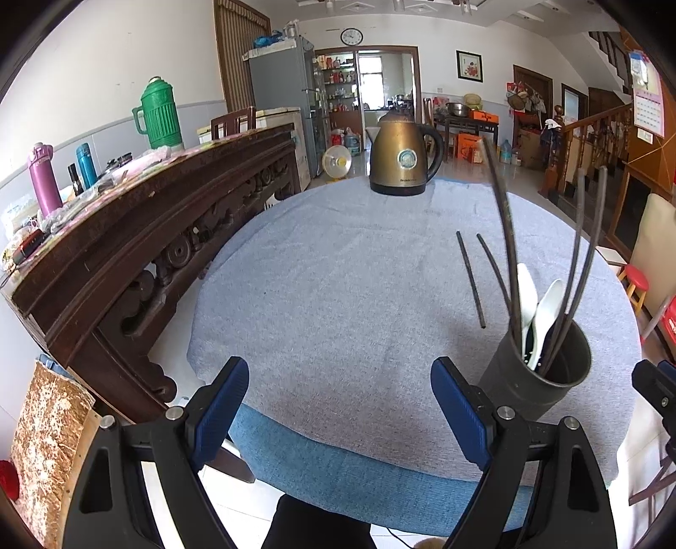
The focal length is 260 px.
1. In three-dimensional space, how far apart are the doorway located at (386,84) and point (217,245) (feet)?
~15.6 feet
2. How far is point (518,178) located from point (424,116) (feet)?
~6.3 feet
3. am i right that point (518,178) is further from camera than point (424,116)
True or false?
false
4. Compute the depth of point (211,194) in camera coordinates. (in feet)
~1.5 feet
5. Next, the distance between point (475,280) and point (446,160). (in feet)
~12.7 feet
